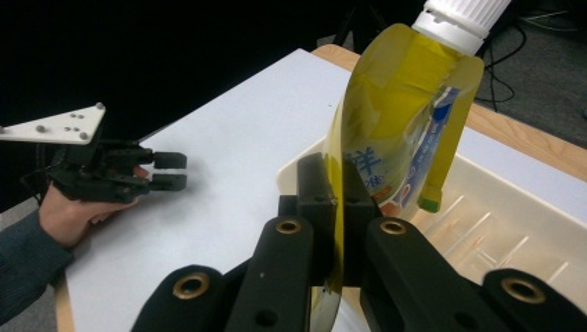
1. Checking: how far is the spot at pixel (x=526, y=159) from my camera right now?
That's 32.8 cm.
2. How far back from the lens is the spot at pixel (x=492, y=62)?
Its depth is about 144.5 cm.
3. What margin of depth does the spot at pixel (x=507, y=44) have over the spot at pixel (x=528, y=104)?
The gap is 28.5 cm.
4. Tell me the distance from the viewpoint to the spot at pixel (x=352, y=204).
The depth is 7.9 cm.
